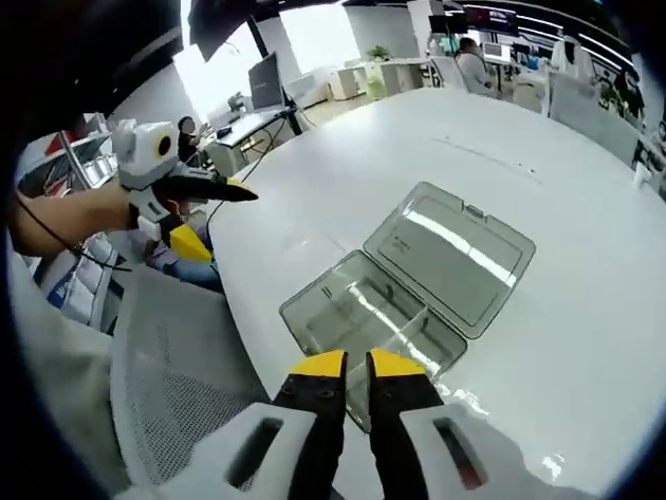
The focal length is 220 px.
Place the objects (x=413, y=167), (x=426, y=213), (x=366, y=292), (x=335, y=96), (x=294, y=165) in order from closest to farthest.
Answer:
1. (x=426, y=213)
2. (x=366, y=292)
3. (x=413, y=167)
4. (x=294, y=165)
5. (x=335, y=96)

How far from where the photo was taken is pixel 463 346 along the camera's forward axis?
0.154m

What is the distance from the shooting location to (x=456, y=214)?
222mm

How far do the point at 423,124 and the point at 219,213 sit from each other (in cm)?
63.8

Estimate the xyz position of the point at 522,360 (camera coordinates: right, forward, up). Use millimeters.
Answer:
(200, 150, -120)

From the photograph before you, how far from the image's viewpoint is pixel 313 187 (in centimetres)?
46.7

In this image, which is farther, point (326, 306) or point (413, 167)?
point (413, 167)

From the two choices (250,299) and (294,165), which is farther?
(294,165)

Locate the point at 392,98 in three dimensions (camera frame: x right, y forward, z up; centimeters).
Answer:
(26.0, 82.5, 69.7)

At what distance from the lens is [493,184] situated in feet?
1.052

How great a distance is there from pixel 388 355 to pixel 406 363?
11 millimetres

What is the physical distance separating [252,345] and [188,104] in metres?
4.135

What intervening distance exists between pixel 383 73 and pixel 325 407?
4109 millimetres

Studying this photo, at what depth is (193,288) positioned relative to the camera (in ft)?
0.991

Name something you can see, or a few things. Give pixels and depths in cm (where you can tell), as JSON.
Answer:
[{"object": "dark monitor", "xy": [265, 79], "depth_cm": 68.1}, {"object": "bright window", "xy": [316, 37]}, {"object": "seated person", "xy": [475, 63]}, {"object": "grey mesh office chair", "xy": [173, 365]}]

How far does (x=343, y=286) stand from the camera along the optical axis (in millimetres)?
278

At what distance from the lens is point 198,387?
0.185 m

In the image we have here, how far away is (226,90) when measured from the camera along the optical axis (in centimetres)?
265.5
